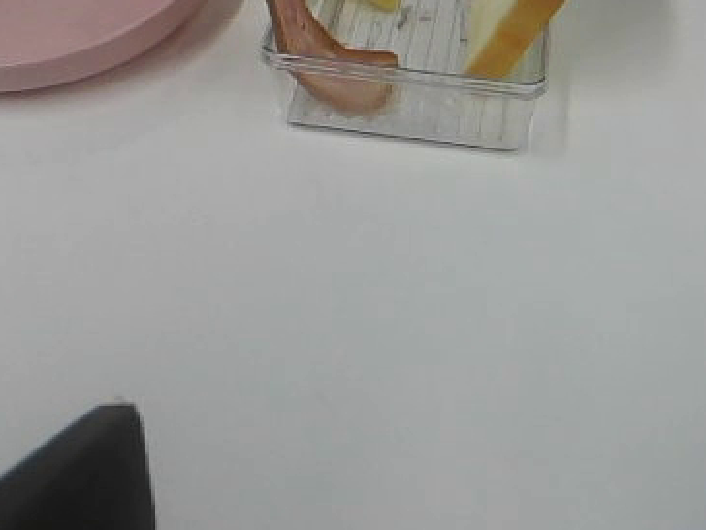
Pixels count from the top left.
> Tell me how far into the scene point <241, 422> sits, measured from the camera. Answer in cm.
38.9
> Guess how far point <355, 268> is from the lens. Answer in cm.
43.0
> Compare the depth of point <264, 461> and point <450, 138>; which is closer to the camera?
point <264, 461>
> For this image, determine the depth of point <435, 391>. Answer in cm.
39.3
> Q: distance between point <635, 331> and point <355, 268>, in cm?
12.4
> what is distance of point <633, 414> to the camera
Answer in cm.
38.4
